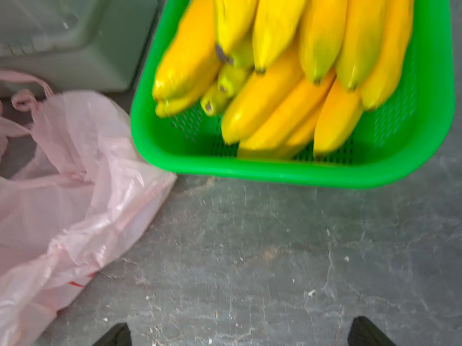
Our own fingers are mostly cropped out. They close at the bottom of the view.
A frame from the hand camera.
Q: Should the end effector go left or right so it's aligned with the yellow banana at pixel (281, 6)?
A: Hmm, right.
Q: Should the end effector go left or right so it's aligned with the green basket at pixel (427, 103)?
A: Hmm, right.
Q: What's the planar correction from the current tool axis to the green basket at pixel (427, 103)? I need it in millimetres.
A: The gripper should go 139 millimetres right and 69 millimetres up.
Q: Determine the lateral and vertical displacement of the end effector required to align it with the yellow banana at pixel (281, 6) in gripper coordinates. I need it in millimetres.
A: Go 27 millimetres right and 125 millimetres up.
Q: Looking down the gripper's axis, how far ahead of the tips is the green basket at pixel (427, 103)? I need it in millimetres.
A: 132 millimetres.
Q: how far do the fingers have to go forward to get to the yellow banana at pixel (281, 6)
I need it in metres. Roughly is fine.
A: The yellow banana at pixel (281, 6): 0.14 metres.
